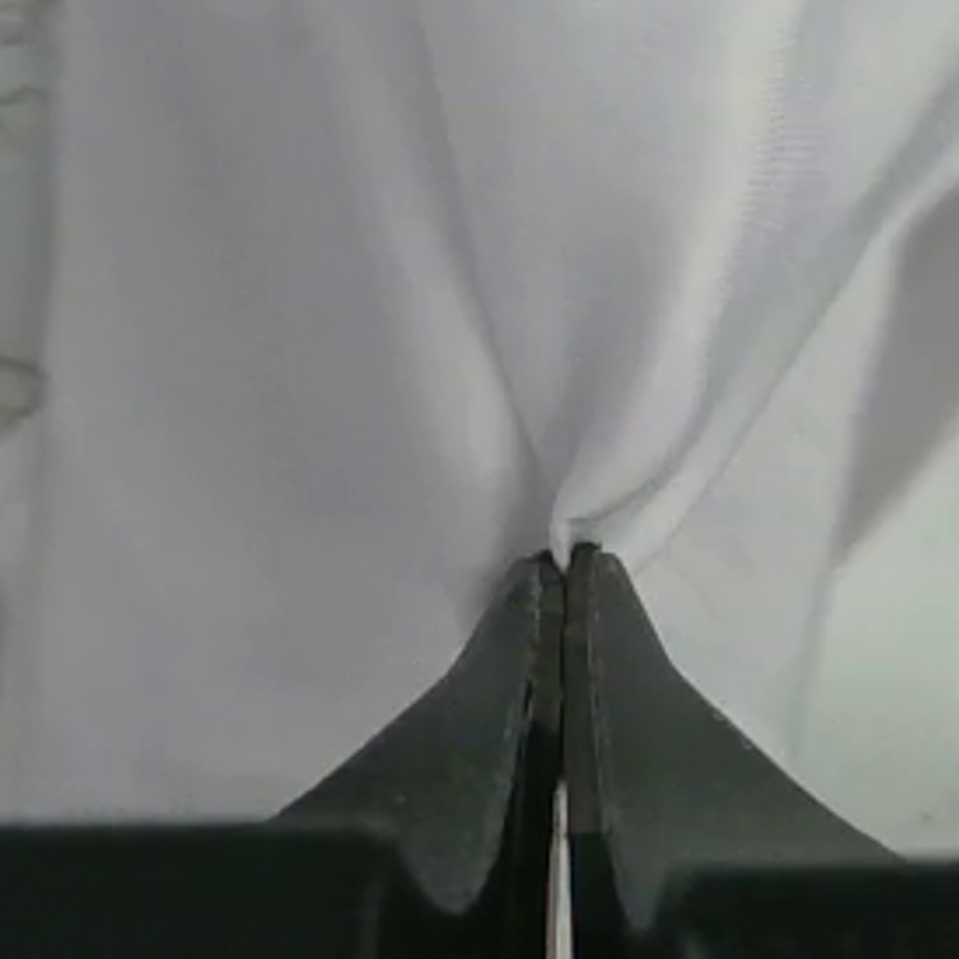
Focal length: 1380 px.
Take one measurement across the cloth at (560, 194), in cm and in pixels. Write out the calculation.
True size ≈ 18.3 cm
Endpoints: (57, 194), (950, 194)
Apparent size = 950 − 57 = 893 px
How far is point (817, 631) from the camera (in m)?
0.301
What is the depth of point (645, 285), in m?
0.142
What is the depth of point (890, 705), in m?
0.309
